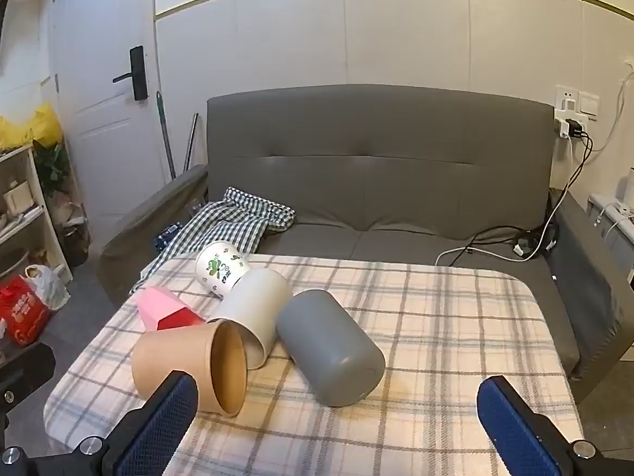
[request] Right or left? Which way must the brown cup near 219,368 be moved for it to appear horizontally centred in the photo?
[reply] Right.
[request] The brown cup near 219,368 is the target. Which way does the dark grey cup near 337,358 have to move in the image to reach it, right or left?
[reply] Left.
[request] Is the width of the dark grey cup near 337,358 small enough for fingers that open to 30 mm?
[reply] No.
